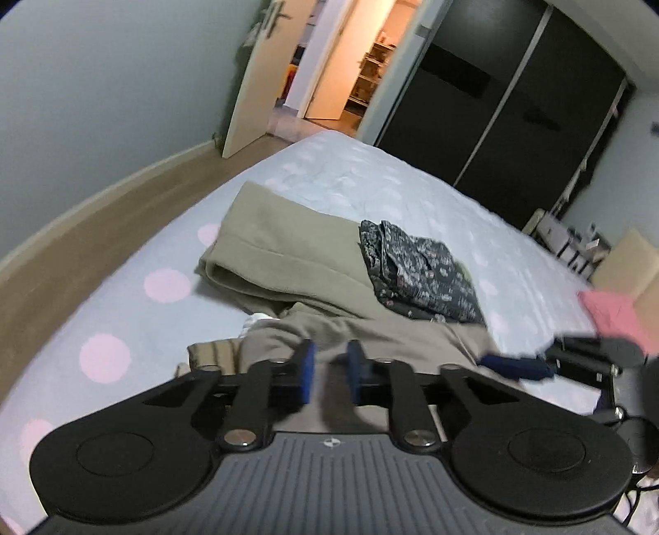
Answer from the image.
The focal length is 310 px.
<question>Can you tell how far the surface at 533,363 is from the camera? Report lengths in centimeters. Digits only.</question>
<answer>16.8</answer>
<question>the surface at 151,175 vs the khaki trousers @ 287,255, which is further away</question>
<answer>surface at 151,175</answer>
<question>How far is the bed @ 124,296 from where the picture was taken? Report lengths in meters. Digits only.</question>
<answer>0.346</answer>
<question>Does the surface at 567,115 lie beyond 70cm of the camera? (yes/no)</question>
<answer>yes</answer>
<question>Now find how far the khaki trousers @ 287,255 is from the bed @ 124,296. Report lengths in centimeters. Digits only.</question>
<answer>24.6</answer>
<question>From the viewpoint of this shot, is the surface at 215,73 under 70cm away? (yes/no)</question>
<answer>no</answer>
